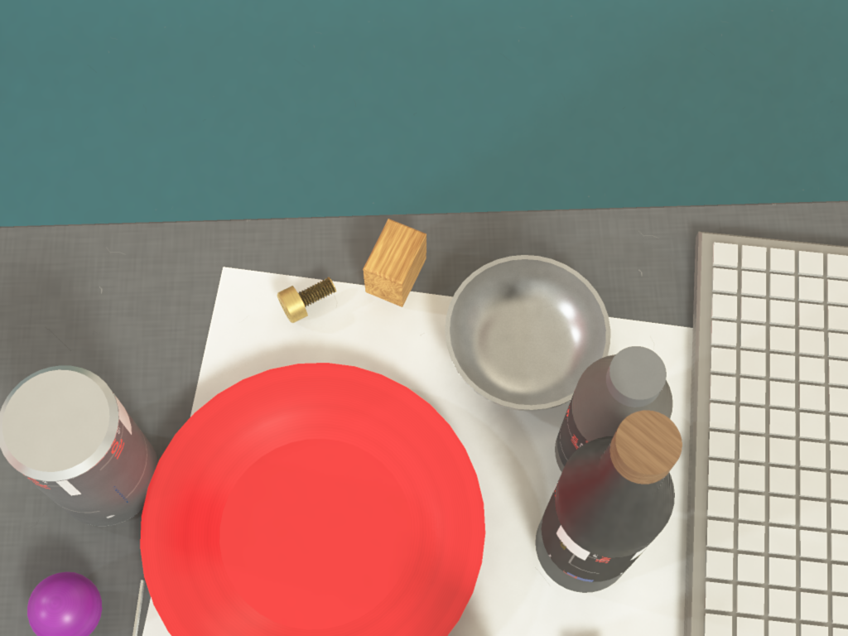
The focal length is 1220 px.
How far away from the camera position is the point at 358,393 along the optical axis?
0.780m

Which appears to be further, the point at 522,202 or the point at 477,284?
the point at 522,202

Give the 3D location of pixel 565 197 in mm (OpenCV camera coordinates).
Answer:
(192, -164, 1661)

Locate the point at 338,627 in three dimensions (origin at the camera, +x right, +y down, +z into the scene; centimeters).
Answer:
(-5.2, 18.7, 73.8)

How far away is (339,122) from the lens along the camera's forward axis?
1.702m

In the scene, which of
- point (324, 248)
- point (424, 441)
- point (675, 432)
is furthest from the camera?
point (324, 248)

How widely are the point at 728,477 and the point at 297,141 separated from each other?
1057 mm

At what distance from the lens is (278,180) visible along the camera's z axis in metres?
1.668

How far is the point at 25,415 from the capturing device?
66.4 cm

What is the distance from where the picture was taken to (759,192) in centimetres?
166.6

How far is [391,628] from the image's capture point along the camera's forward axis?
2.401ft

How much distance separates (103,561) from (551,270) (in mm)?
339

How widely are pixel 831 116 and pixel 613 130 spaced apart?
1.015 ft

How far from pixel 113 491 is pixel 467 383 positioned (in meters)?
0.223

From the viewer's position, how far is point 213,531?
758 millimetres

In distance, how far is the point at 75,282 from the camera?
32.53 inches

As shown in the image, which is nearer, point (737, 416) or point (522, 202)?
point (737, 416)
